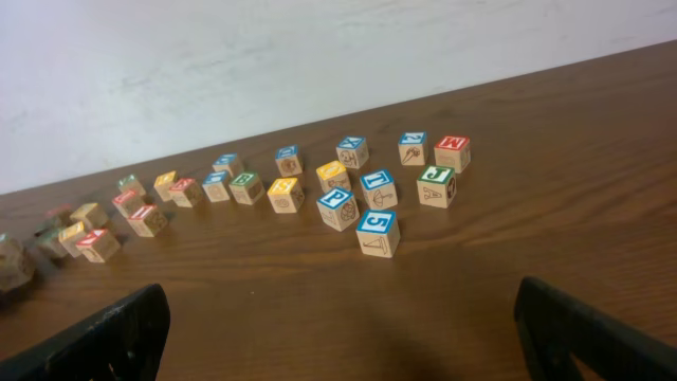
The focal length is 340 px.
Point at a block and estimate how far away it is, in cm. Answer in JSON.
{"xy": [336, 204], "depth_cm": 34.5}
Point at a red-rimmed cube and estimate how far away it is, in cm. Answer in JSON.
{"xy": [97, 247], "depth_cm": 41.3}
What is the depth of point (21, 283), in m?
0.428
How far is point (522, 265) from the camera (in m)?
0.271
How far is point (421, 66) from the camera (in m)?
0.562
